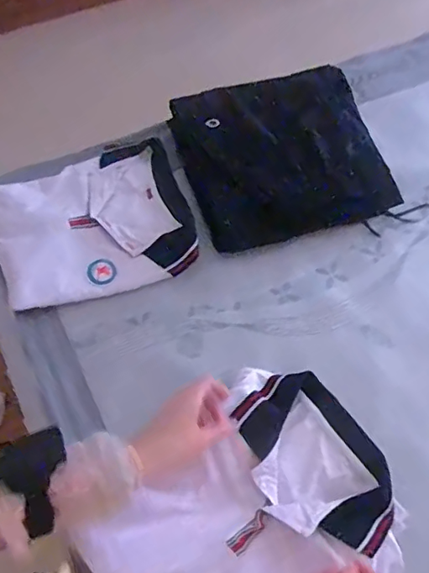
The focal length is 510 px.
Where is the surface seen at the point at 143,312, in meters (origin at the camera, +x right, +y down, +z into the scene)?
(-0.104, 0.039, 0.750)

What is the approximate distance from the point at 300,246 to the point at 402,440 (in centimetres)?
32.2

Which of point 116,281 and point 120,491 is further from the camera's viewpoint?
point 116,281

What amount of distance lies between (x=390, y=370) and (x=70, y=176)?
579mm

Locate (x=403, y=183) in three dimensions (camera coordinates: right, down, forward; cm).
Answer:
(31.5, -17.1, 86.3)

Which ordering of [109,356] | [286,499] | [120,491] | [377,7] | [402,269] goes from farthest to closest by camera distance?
[377,7]
[402,269]
[109,356]
[286,499]
[120,491]

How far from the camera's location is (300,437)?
641 millimetres

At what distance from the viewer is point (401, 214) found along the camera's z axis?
2.768 ft

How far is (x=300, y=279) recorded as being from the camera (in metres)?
0.788

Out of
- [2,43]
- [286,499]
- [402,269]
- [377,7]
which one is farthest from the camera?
[377,7]

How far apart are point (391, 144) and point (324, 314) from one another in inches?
13.96

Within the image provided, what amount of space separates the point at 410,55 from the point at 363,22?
4.023 feet

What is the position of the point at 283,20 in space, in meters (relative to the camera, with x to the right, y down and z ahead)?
(0.275, -1.062, 2.088)

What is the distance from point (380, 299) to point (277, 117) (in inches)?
13.69

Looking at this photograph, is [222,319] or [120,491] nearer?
[120,491]

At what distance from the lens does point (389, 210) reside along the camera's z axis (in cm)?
84.4

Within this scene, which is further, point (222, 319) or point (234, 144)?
point (234, 144)

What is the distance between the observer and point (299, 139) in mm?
859

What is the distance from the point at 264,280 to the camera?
780 mm

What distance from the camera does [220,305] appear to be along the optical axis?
0.755m

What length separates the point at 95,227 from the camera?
2.572ft

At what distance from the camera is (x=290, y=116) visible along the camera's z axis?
870mm

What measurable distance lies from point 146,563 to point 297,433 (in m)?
0.232
